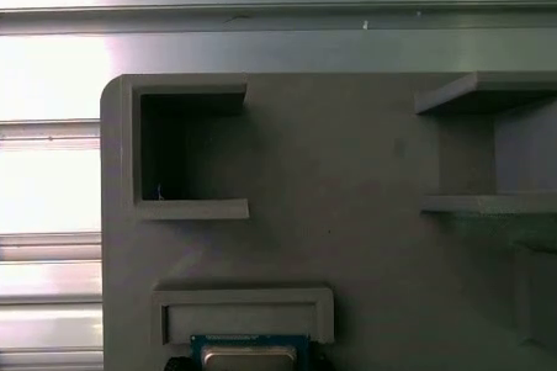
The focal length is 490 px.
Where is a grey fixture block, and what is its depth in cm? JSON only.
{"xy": [519, 139], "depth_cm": 15.2}
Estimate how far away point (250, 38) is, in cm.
17.3
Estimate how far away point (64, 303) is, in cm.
17.1
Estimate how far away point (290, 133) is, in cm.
16.6
